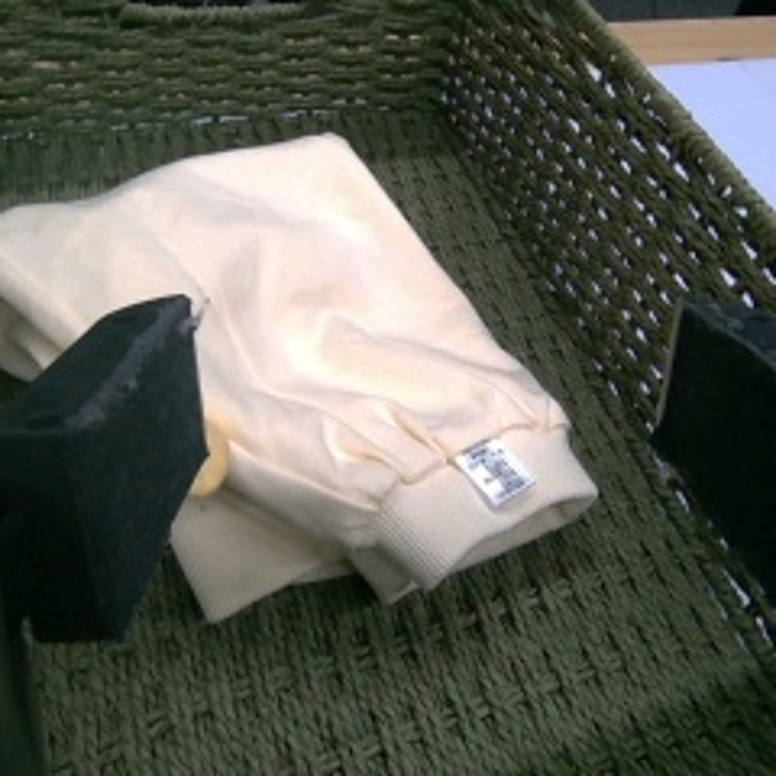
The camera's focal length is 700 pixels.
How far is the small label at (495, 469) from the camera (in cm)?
21.7
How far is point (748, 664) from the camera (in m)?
0.244
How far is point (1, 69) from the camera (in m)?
0.316
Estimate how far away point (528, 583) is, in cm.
25.0
